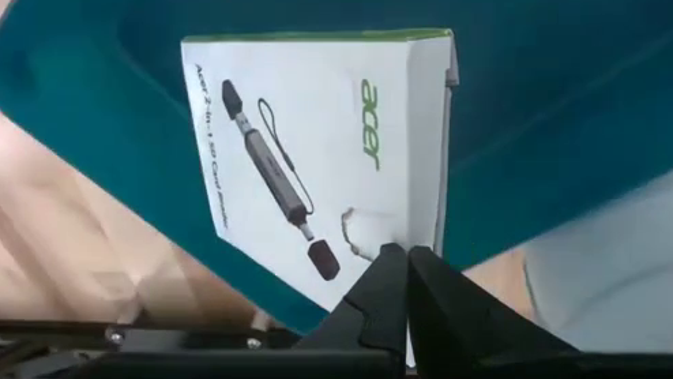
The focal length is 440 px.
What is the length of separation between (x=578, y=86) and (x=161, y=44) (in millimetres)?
203

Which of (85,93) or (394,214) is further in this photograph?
(85,93)

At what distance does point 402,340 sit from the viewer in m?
0.06

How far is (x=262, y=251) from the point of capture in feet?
0.50

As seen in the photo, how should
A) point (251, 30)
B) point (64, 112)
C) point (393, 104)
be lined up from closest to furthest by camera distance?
1. point (393, 104)
2. point (64, 112)
3. point (251, 30)

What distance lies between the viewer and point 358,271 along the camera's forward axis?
11.9 cm

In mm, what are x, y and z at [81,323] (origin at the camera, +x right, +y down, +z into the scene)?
(-205, 108, 367)

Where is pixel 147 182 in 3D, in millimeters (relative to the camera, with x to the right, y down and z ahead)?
(-84, -3, 202)

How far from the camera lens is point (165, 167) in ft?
0.69

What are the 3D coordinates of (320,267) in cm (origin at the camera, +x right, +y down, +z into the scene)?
(-0.4, 2.3, 13.1)

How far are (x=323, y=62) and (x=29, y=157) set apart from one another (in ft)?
0.84

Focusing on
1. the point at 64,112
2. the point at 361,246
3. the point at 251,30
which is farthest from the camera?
the point at 251,30

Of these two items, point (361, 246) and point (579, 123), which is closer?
point (361, 246)

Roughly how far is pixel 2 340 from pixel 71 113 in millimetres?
279

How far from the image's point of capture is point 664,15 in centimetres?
17.7

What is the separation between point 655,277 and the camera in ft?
0.45

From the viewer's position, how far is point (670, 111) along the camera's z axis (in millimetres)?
159

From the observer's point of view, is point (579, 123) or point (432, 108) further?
point (579, 123)

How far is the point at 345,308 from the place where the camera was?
71 mm

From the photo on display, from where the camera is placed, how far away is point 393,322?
0.07 meters

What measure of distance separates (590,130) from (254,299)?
174mm

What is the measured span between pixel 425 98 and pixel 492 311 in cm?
4.6

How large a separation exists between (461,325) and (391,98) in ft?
0.16
